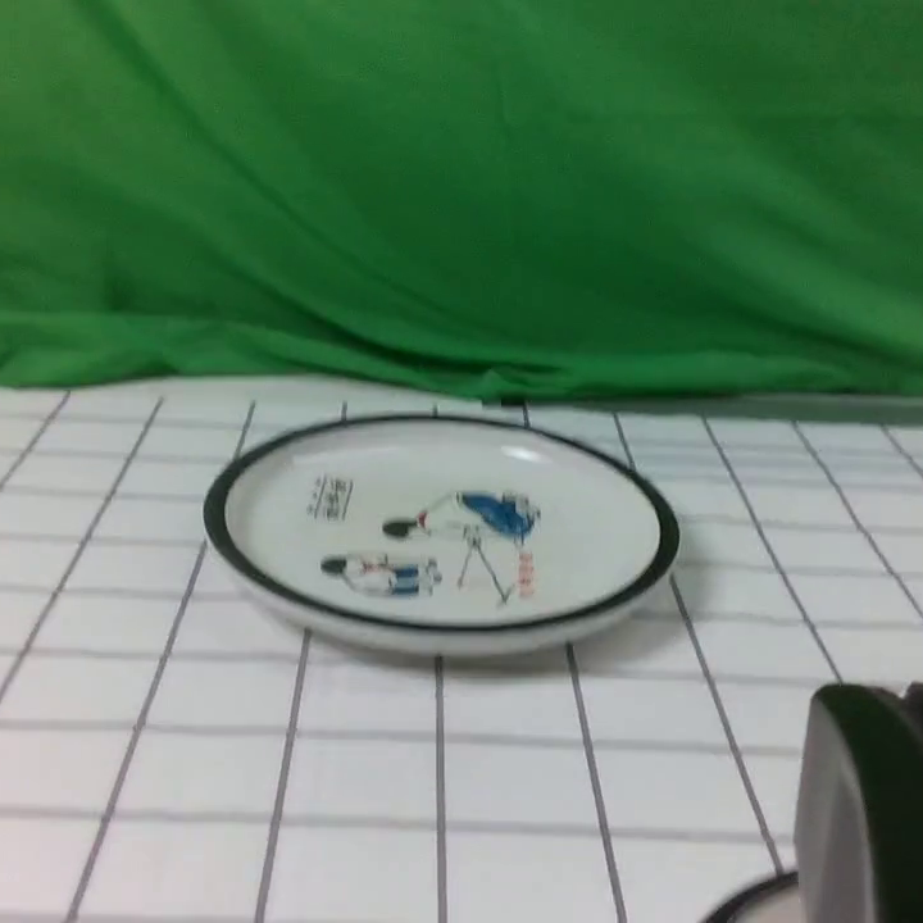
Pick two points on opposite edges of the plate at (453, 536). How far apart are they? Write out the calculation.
True span ≈ 18.2 cm
Edge pixels: (206, 523), (677, 548)
Apparent span = √((677 - 206)² + (548 - 523)²) = 472 px
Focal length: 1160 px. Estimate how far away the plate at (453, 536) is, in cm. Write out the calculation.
Distance = focal length × true span / apparent span = 1160 × 18.2 / 472 = 44.7 cm
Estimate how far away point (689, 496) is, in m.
0.54
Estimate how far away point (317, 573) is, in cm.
44.4
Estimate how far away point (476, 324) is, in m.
0.65
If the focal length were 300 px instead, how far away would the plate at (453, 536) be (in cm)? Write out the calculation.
Distance = focal length × true span / apparent span = 300 × 18.2 / 472 = 11.6 cm
